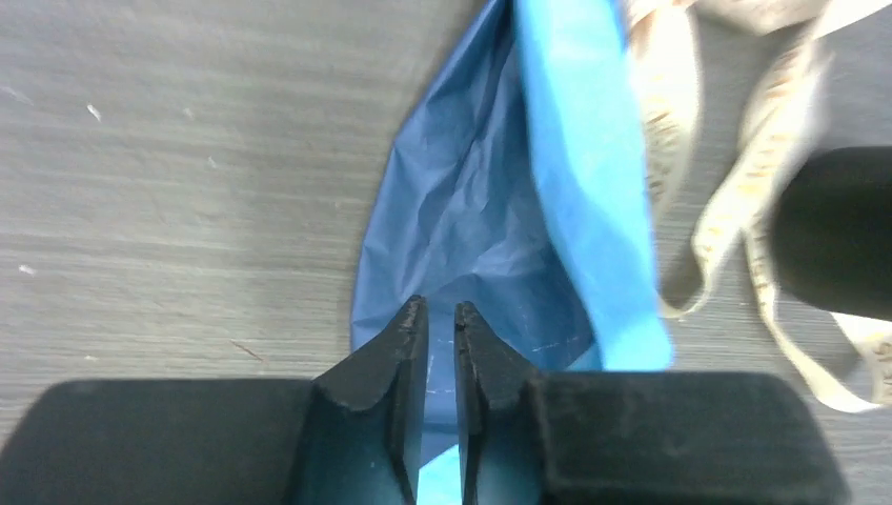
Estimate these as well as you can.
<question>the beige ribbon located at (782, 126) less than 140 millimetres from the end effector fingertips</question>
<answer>no</answer>
